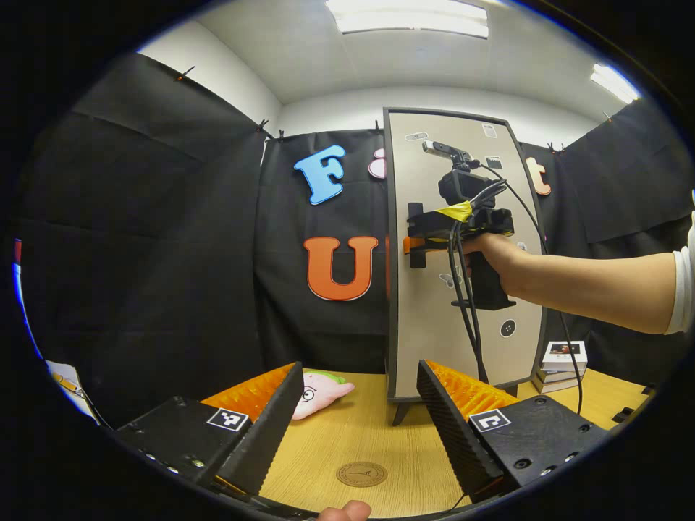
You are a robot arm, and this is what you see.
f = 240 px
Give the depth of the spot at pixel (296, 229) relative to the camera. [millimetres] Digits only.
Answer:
1030
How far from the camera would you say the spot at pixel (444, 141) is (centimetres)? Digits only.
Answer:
48.4
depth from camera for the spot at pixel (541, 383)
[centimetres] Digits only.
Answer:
42.5
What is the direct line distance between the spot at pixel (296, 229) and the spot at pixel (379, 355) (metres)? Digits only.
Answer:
0.732
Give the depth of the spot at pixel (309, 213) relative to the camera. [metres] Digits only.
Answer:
1.038
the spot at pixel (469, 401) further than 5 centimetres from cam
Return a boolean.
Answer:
true
